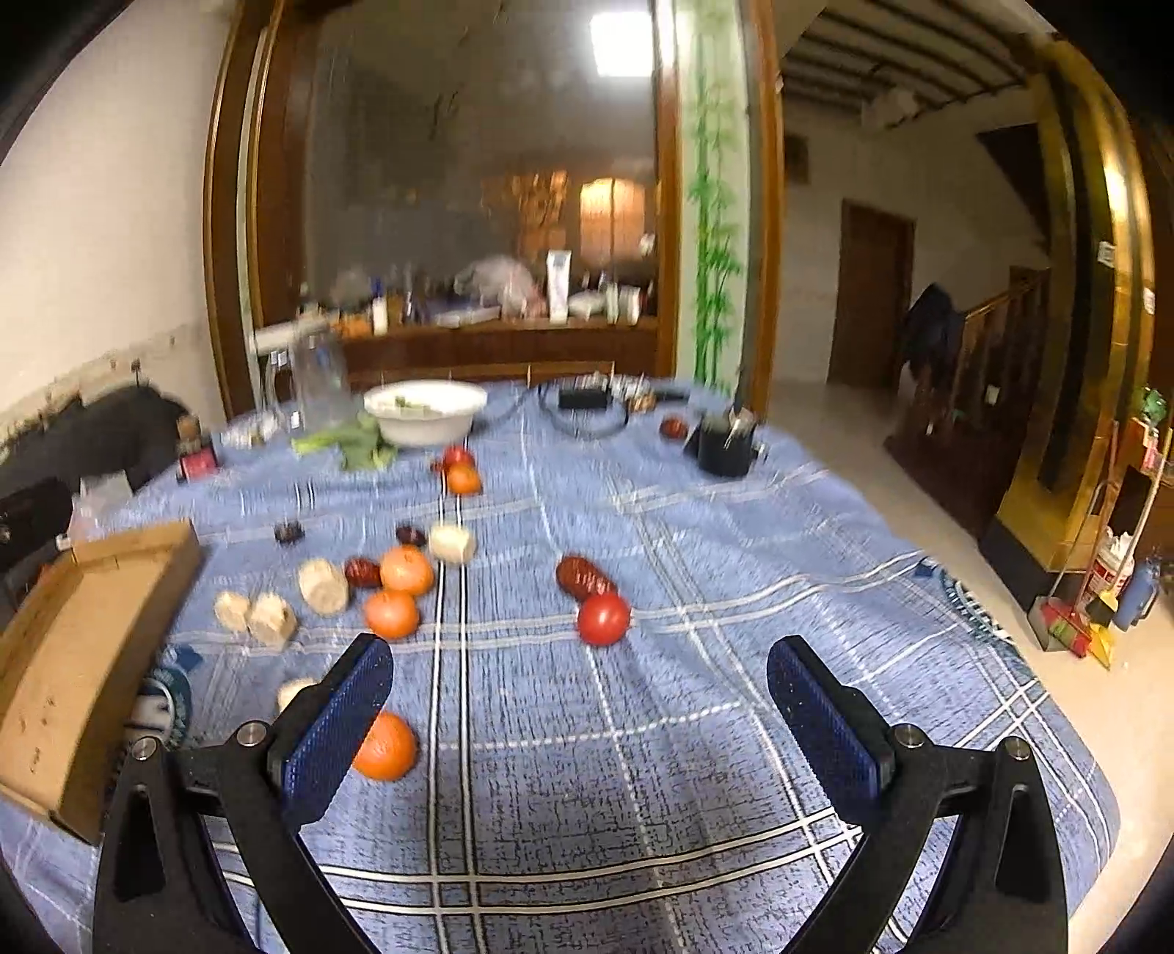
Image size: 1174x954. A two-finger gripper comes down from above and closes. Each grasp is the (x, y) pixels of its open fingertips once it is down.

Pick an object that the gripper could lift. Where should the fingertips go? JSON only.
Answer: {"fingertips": [[559, 627], [646, 630]]}

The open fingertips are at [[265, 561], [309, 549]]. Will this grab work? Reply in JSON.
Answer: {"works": false, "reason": "misses"}

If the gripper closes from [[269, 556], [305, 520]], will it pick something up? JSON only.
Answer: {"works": true}

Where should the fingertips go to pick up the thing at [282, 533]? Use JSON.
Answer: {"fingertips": [[270, 542], [311, 531]]}

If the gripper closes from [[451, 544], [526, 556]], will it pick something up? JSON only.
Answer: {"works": false, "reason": "finger_hits_object"}

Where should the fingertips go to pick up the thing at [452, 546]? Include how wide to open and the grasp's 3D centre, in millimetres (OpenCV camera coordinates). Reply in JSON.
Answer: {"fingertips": [[420, 542], [489, 558]], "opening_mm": 61, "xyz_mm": [-93, 32, 321]}

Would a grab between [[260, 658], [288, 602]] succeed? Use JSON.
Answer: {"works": true}

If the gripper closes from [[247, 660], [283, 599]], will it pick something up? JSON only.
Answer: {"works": true}

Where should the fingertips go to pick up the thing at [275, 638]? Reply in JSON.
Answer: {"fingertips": [[246, 632], [296, 647]]}

